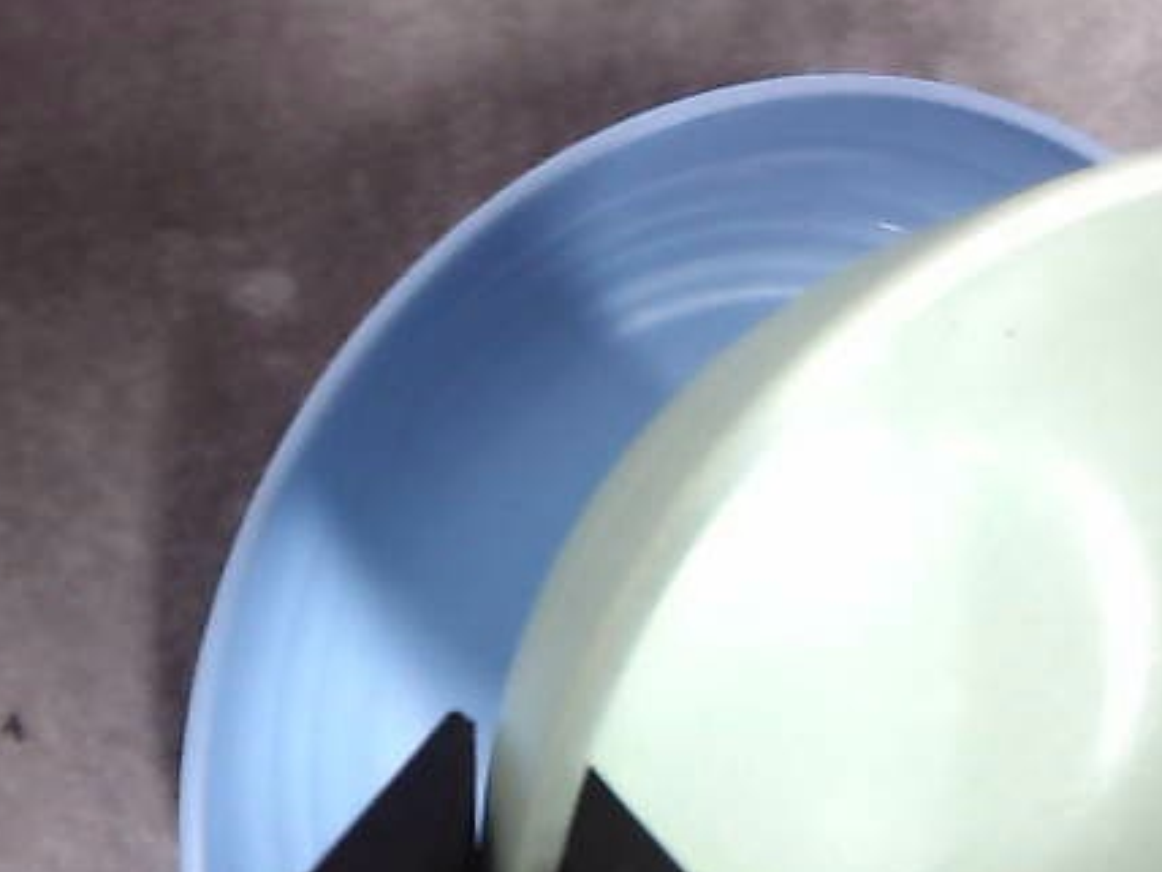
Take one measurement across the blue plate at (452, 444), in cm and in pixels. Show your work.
Actual size ~ 13.6 cm
Opposite edges: (185, 752), (895, 79)
Apparent size = sqrt((895 - 185)**2 + (752 - 79)**2) = 978 px
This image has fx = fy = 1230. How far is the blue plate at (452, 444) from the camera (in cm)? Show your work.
Depth = focal length * actual size / apparent size = 1230 * 13.6 / 978 = 17.1 cm
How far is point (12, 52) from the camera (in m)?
0.165
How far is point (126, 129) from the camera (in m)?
0.170
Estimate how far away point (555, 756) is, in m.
0.090
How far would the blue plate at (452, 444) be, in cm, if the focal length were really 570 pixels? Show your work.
Depth = focal length * actual size / apparent size = 570 * 13.6 / 978 = 7.9 cm
